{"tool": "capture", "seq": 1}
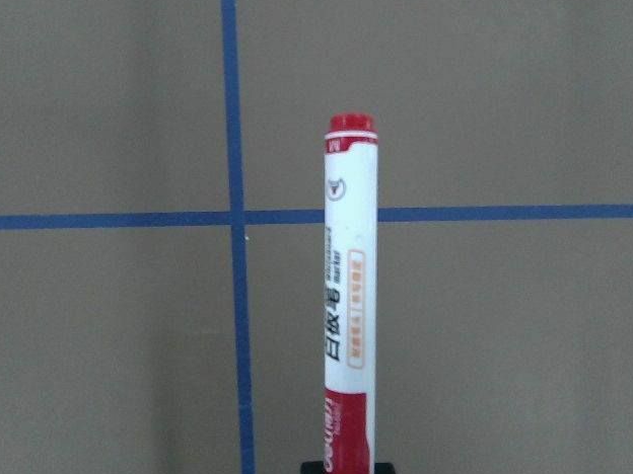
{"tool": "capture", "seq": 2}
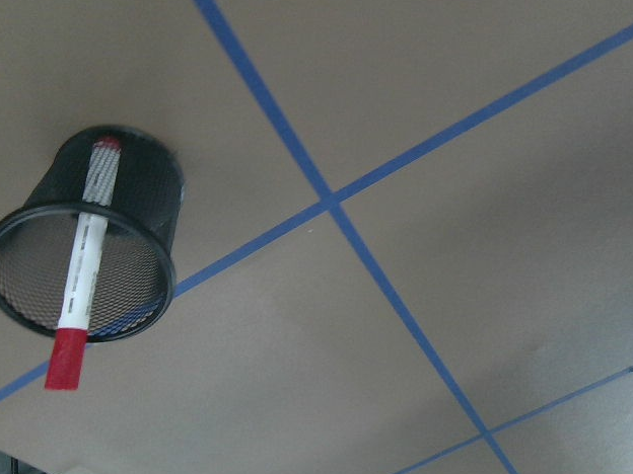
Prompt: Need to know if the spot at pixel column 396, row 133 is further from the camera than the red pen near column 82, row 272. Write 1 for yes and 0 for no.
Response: 1

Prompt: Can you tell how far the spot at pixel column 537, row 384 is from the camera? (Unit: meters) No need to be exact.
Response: 0.53 meters or so.

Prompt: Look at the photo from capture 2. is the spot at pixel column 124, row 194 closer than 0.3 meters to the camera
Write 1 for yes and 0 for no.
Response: 1

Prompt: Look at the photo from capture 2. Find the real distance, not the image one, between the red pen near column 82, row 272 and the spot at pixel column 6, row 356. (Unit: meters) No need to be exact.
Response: Roughly 0.25 meters.

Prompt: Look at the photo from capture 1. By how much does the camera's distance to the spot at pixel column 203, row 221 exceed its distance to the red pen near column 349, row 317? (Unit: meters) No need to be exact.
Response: by 0.21 meters

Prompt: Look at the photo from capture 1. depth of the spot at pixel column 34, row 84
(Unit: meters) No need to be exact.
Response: It's 0.33 meters away.

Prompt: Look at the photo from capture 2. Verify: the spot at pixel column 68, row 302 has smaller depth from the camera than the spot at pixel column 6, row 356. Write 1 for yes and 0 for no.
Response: 1

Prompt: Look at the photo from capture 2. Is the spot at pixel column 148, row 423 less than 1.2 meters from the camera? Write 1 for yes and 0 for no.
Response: 1

